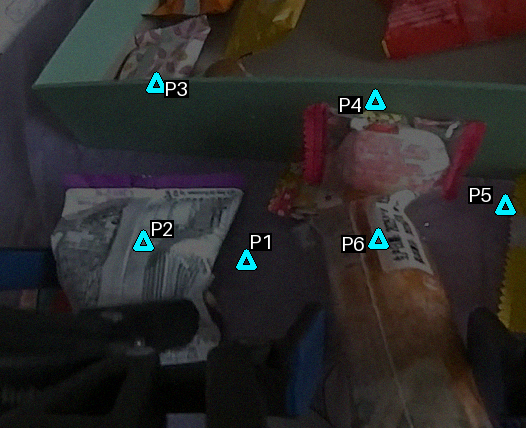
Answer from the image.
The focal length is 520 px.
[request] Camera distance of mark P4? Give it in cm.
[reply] 18.3 cm
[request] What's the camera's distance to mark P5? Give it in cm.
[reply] 19.1 cm
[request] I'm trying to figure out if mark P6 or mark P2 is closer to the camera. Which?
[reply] Mark P6
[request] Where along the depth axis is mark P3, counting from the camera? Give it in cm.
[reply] 22.7 cm
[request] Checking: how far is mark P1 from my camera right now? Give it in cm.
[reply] 22.7 cm
